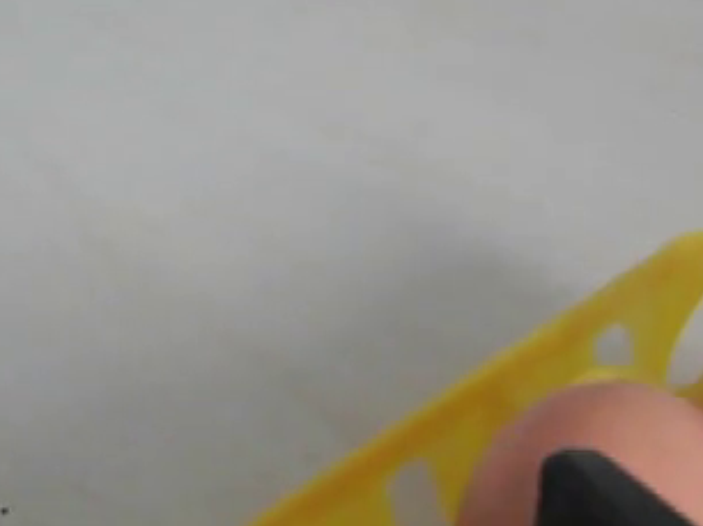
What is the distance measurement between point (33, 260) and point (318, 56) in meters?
0.11

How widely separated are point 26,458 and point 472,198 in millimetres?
124

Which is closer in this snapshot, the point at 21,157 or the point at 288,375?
the point at 288,375

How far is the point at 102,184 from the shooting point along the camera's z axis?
0.31 metres

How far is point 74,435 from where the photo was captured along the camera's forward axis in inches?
9.59

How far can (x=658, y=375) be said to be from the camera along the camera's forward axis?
239mm

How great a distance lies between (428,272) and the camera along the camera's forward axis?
0.880ft

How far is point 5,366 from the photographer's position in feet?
0.85

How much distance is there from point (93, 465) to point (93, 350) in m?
0.03

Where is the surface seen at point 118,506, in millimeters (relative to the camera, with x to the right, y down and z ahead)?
(-47, 50, 229)

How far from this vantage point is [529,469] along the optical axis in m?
0.14

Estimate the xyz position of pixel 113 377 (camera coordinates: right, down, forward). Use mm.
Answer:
(-54, 26, 255)

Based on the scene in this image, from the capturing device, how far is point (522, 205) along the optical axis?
0.924 ft

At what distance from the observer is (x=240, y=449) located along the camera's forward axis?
23.6 centimetres

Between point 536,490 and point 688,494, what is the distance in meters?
0.02

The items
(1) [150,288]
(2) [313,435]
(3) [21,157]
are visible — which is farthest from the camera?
(3) [21,157]

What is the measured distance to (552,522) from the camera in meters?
0.12

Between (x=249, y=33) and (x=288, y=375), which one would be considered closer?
(x=288, y=375)

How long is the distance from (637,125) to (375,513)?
134 mm

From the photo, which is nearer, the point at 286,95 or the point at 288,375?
the point at 288,375

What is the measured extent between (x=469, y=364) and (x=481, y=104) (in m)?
0.09

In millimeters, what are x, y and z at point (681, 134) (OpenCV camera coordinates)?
(82, -33, 294)

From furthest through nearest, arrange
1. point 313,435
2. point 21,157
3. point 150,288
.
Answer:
point 21,157, point 150,288, point 313,435
